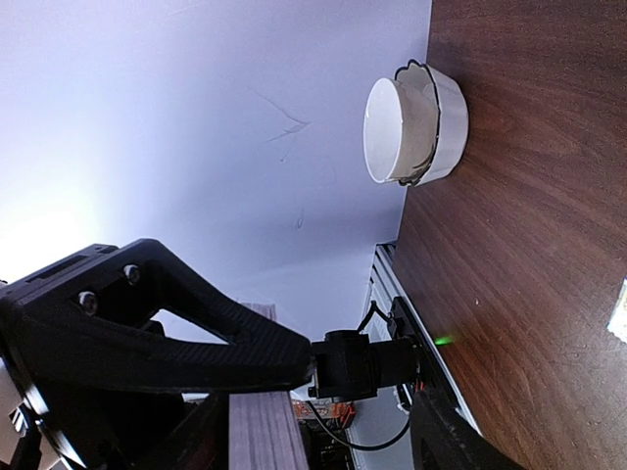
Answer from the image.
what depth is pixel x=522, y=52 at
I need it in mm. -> 208 millimeters
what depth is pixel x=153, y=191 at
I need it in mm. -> 466 millimeters
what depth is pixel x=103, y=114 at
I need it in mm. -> 389 millimeters
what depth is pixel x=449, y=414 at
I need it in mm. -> 72 millimeters
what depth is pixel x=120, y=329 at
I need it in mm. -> 70 millimeters
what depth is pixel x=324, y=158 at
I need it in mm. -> 482 millimeters
